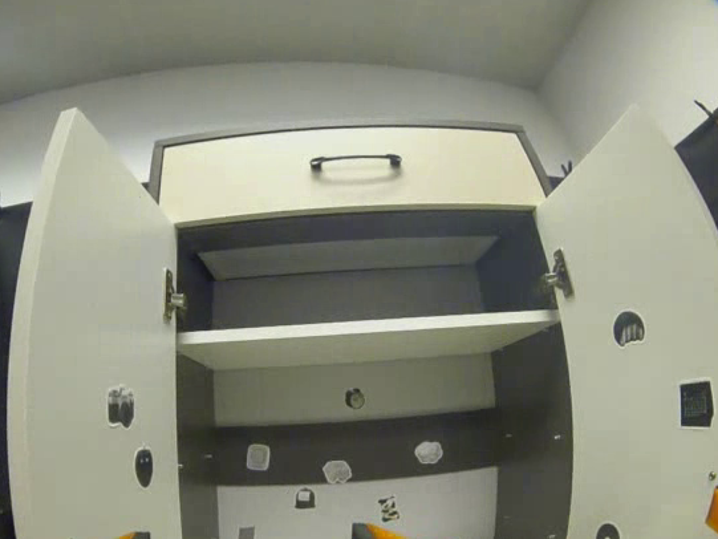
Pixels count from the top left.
Of the surface at (288,460) and the surface at (215,197), the one with the larger depth is the surface at (288,460).
The distance between the lens and the surface at (335,501) is 42.6 cm.
Measured from the camera, the surface at (223,211) is 35.9 cm away.
